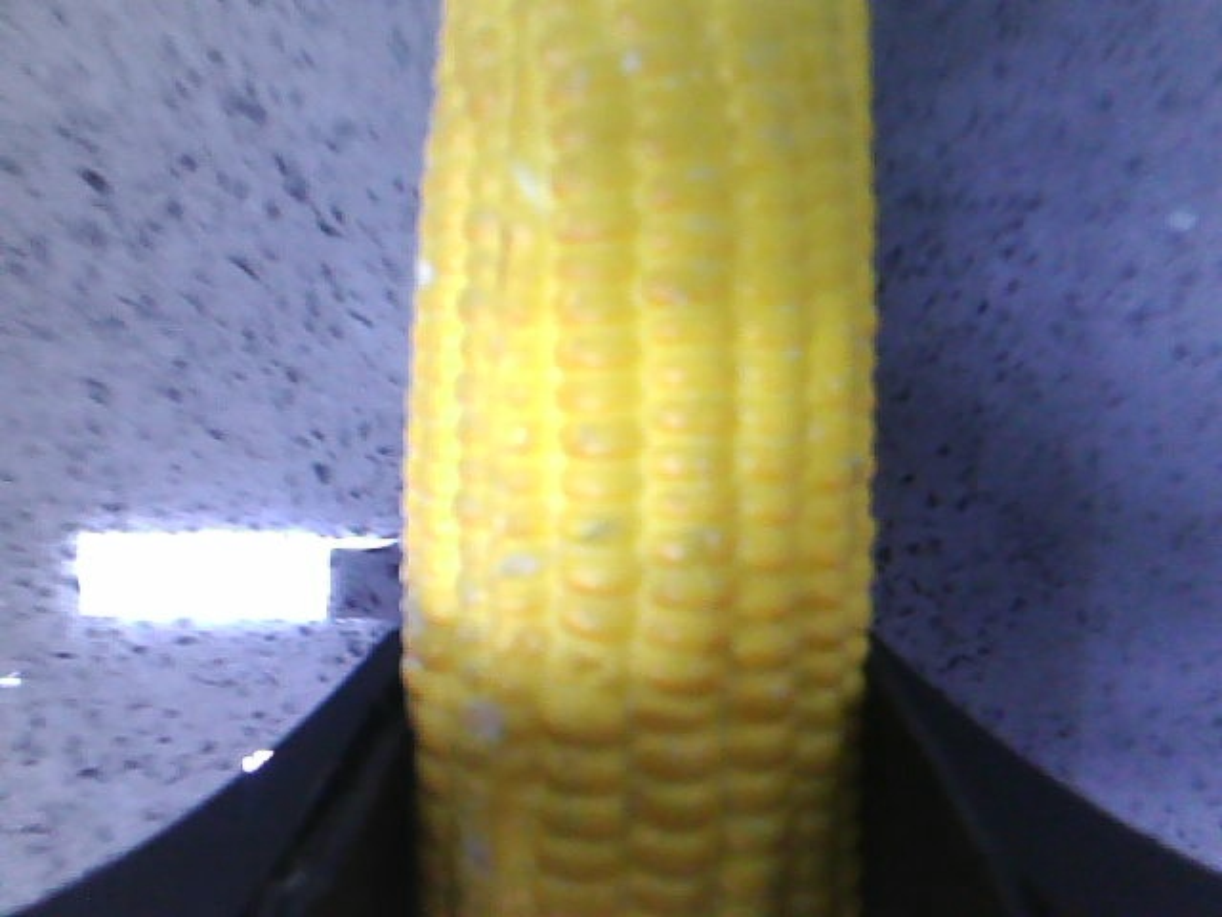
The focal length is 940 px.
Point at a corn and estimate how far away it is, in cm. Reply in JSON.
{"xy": [642, 396], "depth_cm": 7.9}
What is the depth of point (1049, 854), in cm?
6.6
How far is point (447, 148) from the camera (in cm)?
8.7
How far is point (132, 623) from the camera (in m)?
0.15
